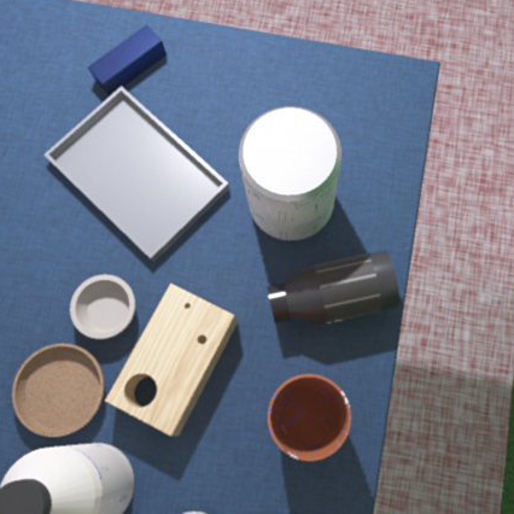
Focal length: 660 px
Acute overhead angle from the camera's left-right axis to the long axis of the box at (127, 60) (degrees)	40
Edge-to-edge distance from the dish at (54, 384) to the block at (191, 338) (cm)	0.8
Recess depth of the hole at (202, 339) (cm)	0.9
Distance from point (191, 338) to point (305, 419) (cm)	11.1
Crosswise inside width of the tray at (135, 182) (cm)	8.6
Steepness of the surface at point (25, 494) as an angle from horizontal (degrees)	0
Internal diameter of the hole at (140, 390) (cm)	2.5
